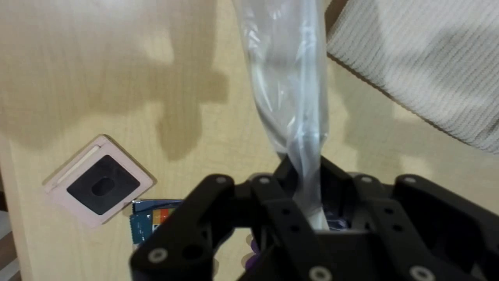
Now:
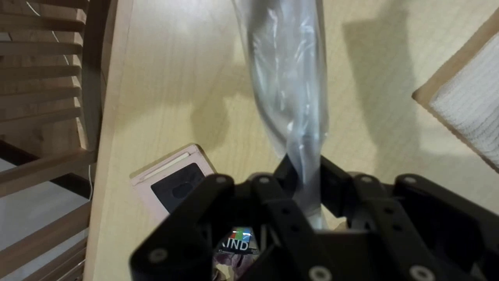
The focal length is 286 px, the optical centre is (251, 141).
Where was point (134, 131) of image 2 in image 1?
[32, 133]
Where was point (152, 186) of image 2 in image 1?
[68, 189]
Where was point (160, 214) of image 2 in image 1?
[87, 217]
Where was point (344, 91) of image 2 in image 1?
[241, 51]
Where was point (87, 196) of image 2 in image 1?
hidden
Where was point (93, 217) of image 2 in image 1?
[16, 232]
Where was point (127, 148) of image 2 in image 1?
[30, 154]
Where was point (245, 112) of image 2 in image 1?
[147, 91]
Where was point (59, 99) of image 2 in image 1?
out of view
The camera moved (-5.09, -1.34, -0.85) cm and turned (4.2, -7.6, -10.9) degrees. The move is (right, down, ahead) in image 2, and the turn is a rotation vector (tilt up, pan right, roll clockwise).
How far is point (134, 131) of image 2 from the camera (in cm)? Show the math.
In image 1: (32, 133)
Lens distortion: small
Corrected for the turn = (32, 133) rotated by (-4.2, 7.6, 10.9) degrees = (90, 119)
Parallax in x = 90 - 134 = -44 px
Pixels from centre = 90 - 251 = -161 px
Depth = (focal length × move right - pixels from centre × move ahead) / parallax = (286 × (-5.09) - (-161) × (-0.85)) / (-44) = (-1455.74 - 136.85) / (-44) = -1592.59 / (-44) = 36.2 cm
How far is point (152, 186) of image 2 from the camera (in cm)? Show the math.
In image 1: (68, 189)
Lens distortion: small
Corrected for the turn = (68, 189) rotated by (-4.2, 7.6, 10.9) degrees = (109, 176)
Parallax in x = 109 - 152 = -43 px
Pixels from centre = 109 - 251 = -142 px
Depth = (focal length × move right - pixels from centre × move ahead) / parallax = (286 × (-5.09) - (-142) × (-0.85)) / (-43) = (-1455.74 - 120.7) / (-43) = -1576.44 / (-43) = 36.7 cm
